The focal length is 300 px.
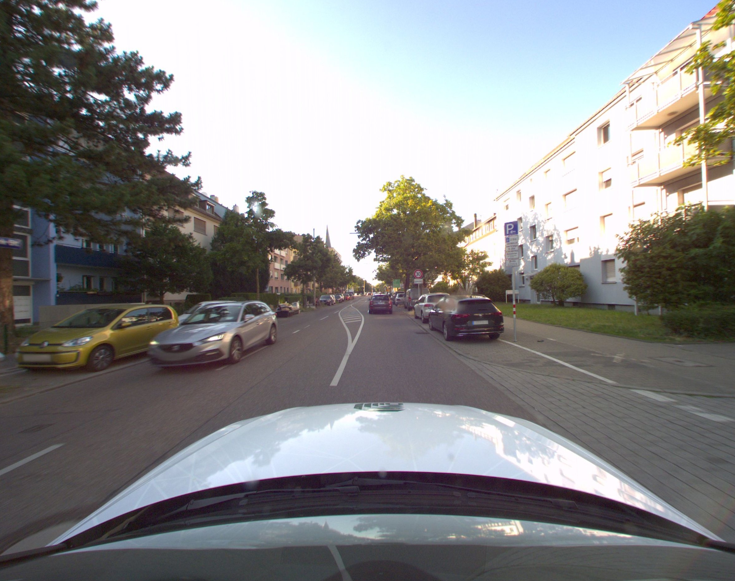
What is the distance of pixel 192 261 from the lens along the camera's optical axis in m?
21.8

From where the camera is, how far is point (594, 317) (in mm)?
13119

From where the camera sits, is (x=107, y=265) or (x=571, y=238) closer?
(x=107, y=265)

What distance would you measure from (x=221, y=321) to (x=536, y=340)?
8.90m

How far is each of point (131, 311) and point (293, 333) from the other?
17.9 feet

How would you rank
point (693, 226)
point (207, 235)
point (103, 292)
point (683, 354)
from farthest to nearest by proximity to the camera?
point (207, 235) → point (103, 292) → point (693, 226) → point (683, 354)

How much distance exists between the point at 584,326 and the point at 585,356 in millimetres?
5309

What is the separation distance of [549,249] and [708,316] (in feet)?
61.9

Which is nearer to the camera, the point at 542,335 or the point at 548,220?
the point at 542,335

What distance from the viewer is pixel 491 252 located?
37432mm

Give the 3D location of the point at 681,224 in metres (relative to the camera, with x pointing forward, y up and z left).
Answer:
(10.12, 2.26, -10.87)

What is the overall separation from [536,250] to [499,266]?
337 inches

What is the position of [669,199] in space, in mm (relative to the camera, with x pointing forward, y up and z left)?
(13919, 4262, -14374)

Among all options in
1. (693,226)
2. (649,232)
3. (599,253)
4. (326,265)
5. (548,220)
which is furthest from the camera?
(326,265)

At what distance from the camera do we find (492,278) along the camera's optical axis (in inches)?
1227

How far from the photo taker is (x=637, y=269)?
947 cm

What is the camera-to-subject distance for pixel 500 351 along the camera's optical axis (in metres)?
7.60

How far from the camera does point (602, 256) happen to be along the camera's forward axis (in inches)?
719

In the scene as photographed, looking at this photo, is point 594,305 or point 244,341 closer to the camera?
point 244,341

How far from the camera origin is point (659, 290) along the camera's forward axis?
29.9 feet

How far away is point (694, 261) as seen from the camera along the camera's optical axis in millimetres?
9188

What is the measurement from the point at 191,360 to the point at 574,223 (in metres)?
24.9

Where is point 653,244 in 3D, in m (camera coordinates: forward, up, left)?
(10.32, 1.60, -10.07)
